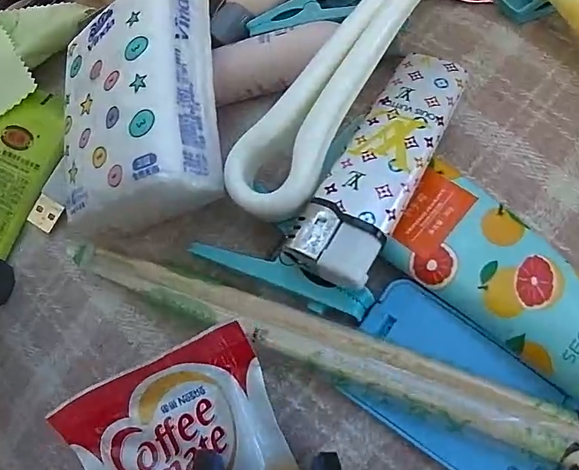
Operator: What's the depth of the spot at pixel x=127, y=147 in this frame (cm)? Number only.
Robot: 12
Operator: Camera-to-spot at pixel x=293, y=384 range (cm)? Number only.
Robot: 12
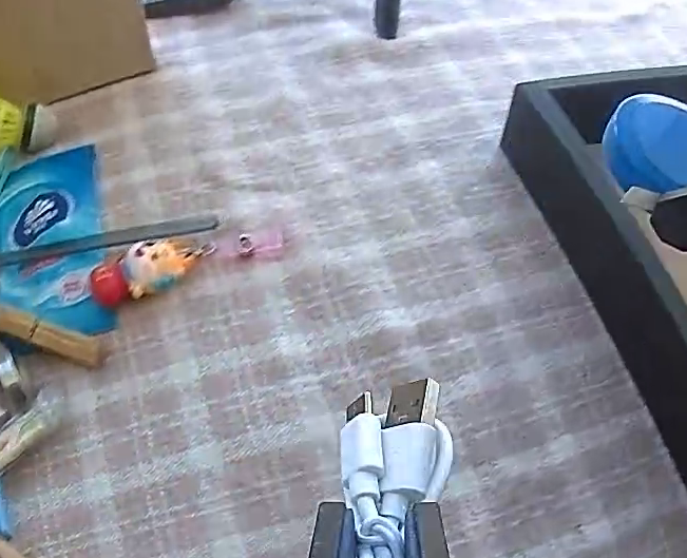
Operator: What's the depth of the spot at pixel x=367, y=500 in this frame (cm)? Number only.
Robot: 11
Operator: Camera-to-spot at pixel x=487, y=511 range (cm)? Number only.
Robot: 24
